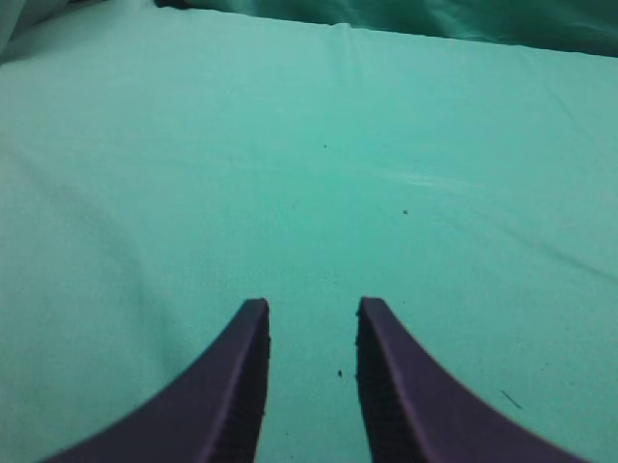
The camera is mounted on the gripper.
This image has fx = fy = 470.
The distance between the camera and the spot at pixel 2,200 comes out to 333mm.
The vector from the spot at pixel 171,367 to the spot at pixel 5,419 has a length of 76mm.
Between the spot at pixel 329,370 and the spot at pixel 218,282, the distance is 88mm.
